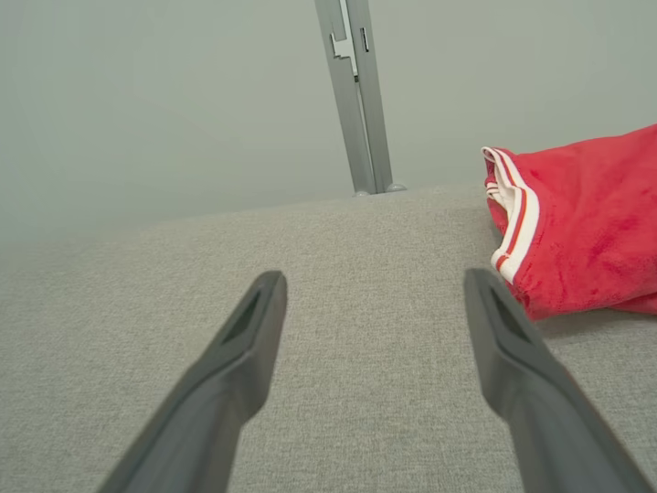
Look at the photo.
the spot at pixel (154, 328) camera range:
32 centimeters
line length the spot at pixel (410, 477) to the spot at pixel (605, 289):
14 centimeters
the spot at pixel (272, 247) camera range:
39 centimeters
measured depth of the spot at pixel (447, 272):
31 centimeters
